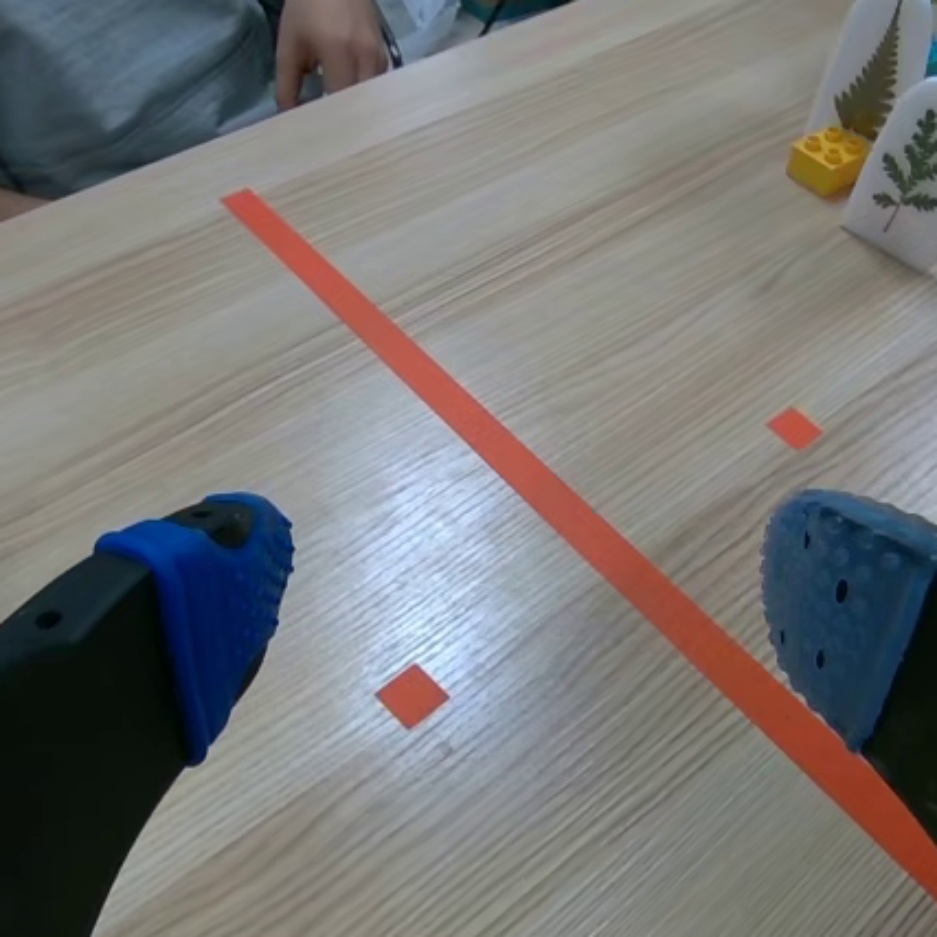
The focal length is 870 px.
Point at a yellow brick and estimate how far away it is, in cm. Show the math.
Position in the image: (826, 161)
Opposite edges: (812, 190), (839, 129)
Span in the image = √((839 − 812)² + (190 − 129)²) = 67 px
Actual span ≈ 3.9 cm
Depth = focal length × actual span / span in the image = 870 × 3.9 / 67 = 50.6 cm
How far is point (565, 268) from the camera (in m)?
0.474
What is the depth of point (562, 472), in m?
0.387
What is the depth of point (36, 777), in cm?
7.9
